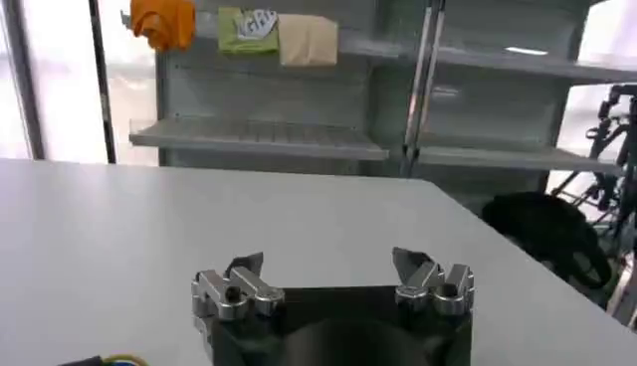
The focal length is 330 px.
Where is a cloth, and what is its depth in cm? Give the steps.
Pixel: (162, 18)
Opposite edges: (131, 25), (194, 25)
Apparent span = 194 - 131 = 63 px
Physical span ≈ 18.7 cm
Distance = focal length × physical span / apparent span = 330 × 18.7 / 63 = 98.0 cm
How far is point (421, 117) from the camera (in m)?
1.082
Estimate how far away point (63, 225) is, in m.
0.374
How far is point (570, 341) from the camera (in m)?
0.270
